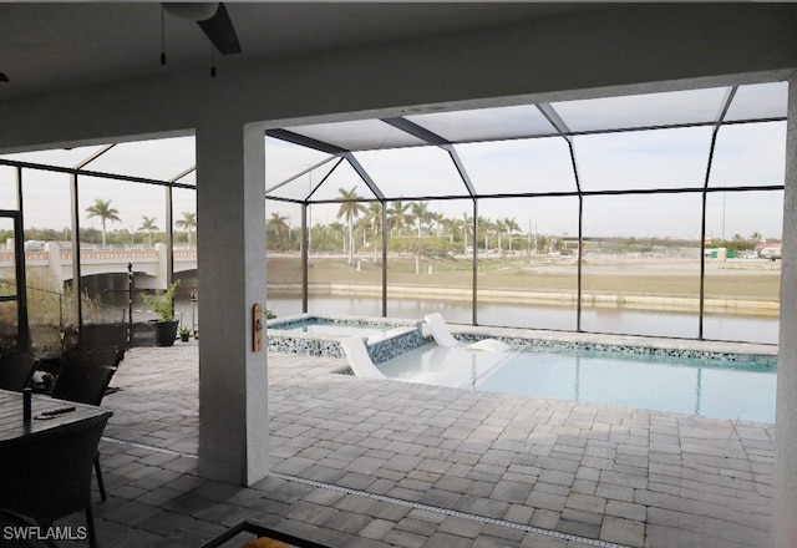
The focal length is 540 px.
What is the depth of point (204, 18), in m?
2.098
